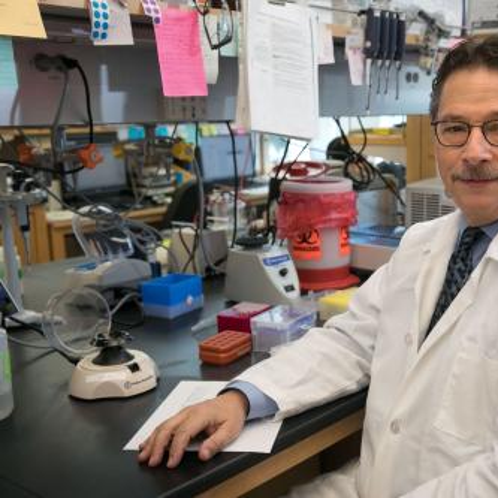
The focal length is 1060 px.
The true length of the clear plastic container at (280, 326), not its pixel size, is fourteen centimetres.
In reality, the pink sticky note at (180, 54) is eight centimetres wide.
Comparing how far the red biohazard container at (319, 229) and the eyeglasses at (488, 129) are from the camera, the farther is the red biohazard container.
